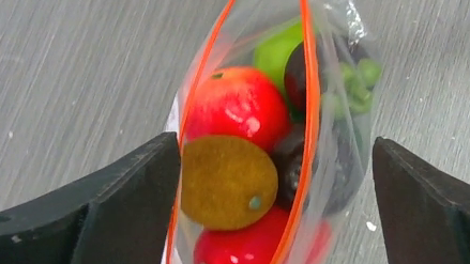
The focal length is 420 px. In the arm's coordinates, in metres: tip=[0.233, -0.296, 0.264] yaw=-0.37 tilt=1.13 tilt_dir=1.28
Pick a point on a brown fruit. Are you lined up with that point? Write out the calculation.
Brown fruit: at (227, 182)
Where the gripper would land if lowered vertically: (304, 168)
Offset right in the image ≈ -0.038 m
Offset up in the image ≈ -0.010 m
Image right, in the arm's axes = (cos(yaw), sin(yaw)) = (cos(-0.37), sin(-0.37)) = (0.932, -0.362)
Image up, in the arm's axes = (-sin(yaw), cos(yaw)) = (0.362, 0.932)
Move = offset right × image right + offset up × image up = -0.038 × (0.932, -0.362) + (-0.010) × (0.362, 0.932) = (-0.039, 0.004) m
Target = tip + move = (0.233, -0.296) + (-0.039, 0.004) = (0.194, -0.292) m
Distance to move = √((-0.039)² + 0.004²) = 0.039 m
Lined up (within 0.02 m)? 0.039 ≥ 0.02, so no
